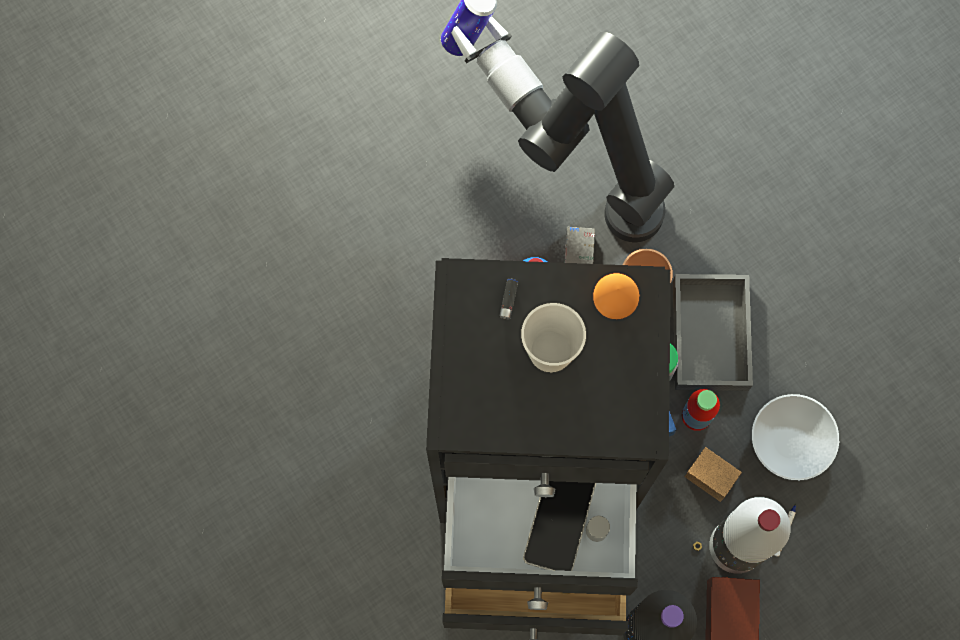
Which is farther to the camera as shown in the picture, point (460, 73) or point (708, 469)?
point (460, 73)

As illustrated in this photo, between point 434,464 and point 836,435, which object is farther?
point 836,435

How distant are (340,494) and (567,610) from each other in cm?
49.4

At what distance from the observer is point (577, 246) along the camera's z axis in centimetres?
267.0

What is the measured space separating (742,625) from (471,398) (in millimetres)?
764

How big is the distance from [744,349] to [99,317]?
3.544ft

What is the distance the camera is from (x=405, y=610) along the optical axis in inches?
100.43

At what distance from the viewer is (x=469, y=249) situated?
106.63 inches

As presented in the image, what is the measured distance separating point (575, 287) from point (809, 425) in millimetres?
774

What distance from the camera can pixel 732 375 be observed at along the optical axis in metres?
2.647

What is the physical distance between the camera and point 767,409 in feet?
8.540

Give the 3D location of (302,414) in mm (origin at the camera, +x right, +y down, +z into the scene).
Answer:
(-293, 156, 2634)

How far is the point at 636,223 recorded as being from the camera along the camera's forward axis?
261.6cm

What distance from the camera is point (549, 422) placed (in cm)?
196.3

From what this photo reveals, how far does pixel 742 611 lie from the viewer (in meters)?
2.491

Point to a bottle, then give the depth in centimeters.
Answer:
(750, 535), 231.7 centimeters

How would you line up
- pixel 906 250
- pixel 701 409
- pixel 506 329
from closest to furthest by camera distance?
pixel 506 329 < pixel 701 409 < pixel 906 250

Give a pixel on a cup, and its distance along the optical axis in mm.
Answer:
(553,336), 1988 mm

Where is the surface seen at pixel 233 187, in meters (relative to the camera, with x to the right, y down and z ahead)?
(-0.423, -0.228, 2.738)
